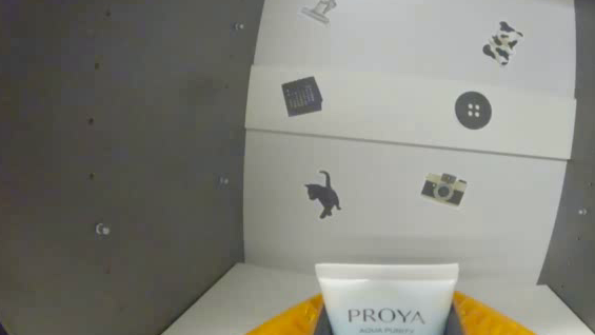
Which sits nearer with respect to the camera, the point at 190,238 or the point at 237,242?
the point at 190,238

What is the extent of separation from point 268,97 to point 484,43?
0.770 feet

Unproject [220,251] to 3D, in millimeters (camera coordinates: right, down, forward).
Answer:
(-80, 94, 333)

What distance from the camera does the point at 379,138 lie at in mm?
329

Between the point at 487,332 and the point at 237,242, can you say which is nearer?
the point at 487,332

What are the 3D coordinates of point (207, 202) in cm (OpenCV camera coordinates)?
(-8.2, 3.6, 30.5)

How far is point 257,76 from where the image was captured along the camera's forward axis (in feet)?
1.161

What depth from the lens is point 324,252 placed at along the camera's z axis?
1.184ft

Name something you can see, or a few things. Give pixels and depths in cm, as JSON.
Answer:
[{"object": "pale back panel", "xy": [408, 53], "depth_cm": 31.5}, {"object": "pale cabinet floor", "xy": [213, 316], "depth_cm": 26.3}]

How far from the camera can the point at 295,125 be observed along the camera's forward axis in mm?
349

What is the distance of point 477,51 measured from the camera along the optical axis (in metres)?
0.296

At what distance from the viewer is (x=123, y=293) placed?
0.623 feet

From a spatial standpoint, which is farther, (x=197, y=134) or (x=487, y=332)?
(x=197, y=134)

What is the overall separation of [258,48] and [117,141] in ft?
0.718

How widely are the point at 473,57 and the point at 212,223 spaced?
1.039ft

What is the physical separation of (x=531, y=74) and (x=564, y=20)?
9.5cm

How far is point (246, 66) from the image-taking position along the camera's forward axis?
0.344 meters

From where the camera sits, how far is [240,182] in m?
0.367
